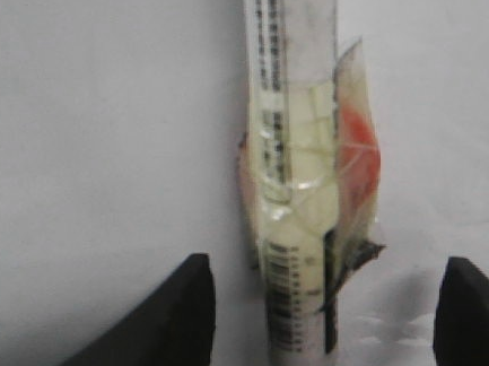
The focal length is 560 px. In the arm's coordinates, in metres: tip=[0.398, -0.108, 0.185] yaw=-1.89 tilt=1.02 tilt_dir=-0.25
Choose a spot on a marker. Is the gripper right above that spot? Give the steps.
Marker: pixel (293, 114)
Going straight down, the gripper lands at: (325, 295)
Error right in the image ~ -0.002 m
Error up in the image ~ 0.013 m
Image right, in the arm's axes = (cos(yaw), sin(yaw)) = (cos(-1.89), sin(-1.89)) = (-0.314, -0.949)
Image up, in the arm's axes = (-sin(yaw), cos(yaw)) = (0.949, -0.314)
Move = error right * image right + error up * image up = -0.002 * (-0.314, -0.949) + 0.013 * (0.949, -0.314) = (0.013, -0.002) m
Target = tip + move = (0.398, -0.108) + (0.013, -0.002) = (0.411, -0.110) m
Length of the move = sqrt(0.013**2 + (-0.002)**2) = 0.013 m
Lined up (within 0.02 m)? 0.013 < 0.02, so yes
